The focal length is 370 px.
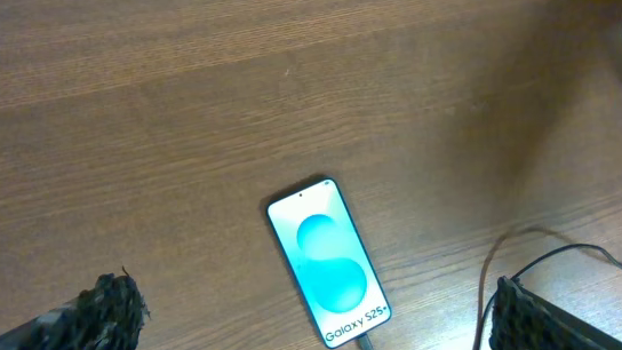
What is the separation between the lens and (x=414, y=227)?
0.394 metres

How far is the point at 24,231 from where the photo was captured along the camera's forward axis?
1.103 ft

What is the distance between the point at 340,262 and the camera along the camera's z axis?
0.370 m

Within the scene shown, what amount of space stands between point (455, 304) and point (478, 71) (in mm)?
262

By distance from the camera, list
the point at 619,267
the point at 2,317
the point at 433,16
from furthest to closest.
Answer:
the point at 619,267 > the point at 433,16 > the point at 2,317

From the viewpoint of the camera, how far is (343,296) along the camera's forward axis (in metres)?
0.369

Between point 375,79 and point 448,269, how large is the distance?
0.721 ft

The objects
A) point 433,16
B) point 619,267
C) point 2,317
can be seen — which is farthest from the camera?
point 619,267

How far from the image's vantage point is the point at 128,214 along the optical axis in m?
0.350

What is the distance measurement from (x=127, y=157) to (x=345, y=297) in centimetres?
24.9

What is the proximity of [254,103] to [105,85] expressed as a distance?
138 mm

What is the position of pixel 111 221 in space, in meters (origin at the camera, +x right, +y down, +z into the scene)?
(-0.183, 0.043, 0.348)

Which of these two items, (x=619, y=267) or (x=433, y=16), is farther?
(x=619, y=267)

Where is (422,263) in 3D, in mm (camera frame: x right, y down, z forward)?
(119, 95, 394)

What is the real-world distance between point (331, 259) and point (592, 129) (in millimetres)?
358

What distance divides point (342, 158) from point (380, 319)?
0.168 meters

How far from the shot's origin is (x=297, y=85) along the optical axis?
380mm

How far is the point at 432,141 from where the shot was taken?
40.1cm

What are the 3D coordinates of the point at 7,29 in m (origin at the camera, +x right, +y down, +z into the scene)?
(-0.274, -0.132, 0.340)

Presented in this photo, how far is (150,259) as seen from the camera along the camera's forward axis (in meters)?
0.352

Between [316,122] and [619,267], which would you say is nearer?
[316,122]

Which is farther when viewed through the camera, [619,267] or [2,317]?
[619,267]

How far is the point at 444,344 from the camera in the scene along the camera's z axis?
1.296ft
